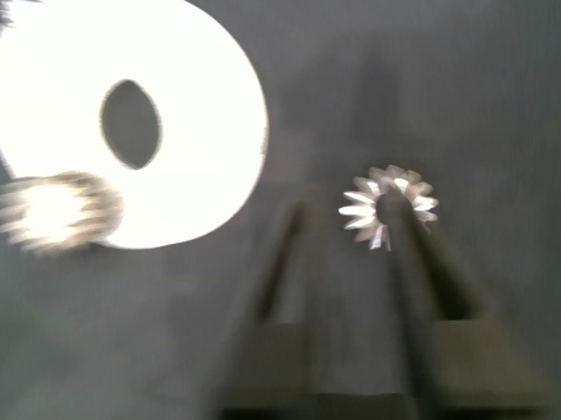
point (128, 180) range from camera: 23.8 centimetres
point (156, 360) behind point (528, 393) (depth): 22.0 centimetres
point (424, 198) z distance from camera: 22.0 centimetres
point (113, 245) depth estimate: 26.1 centimetres
